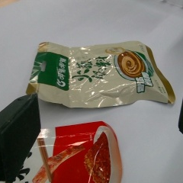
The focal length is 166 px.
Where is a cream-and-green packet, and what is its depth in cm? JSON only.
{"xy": [101, 75], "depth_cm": 22.3}
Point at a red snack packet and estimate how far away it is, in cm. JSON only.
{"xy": [82, 156], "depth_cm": 15.0}
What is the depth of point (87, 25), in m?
0.32
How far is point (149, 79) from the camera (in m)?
0.21
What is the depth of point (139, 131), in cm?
18.5
